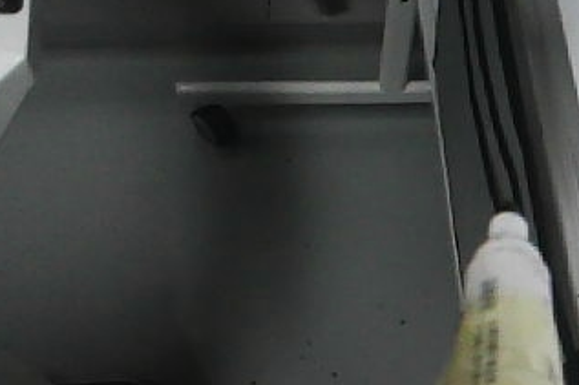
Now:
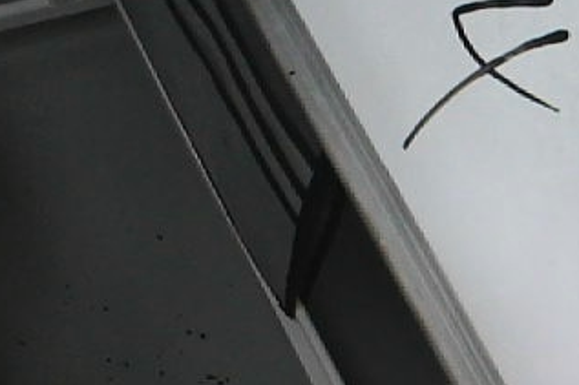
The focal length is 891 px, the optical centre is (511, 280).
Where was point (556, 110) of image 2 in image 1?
out of view
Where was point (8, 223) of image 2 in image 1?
[280, 270]
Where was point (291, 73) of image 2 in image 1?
out of view
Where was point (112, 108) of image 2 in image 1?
[400, 191]
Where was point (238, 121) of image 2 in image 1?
hidden
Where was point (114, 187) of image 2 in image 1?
[378, 262]
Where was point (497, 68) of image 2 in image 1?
out of view
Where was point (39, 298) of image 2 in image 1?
[281, 346]
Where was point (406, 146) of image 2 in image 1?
out of view
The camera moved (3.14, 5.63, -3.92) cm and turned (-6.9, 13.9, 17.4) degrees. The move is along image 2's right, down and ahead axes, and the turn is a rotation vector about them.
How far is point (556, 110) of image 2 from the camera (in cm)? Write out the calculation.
Same point in image 1: out of view, so can't triangulate
Estimated depth ≈ 33.1 cm
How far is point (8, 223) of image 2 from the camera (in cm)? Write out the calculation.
Same point in image 1: (280, 270)
Lens distortion: too large to triangulate
Estimated depth ≈ 111.2 cm
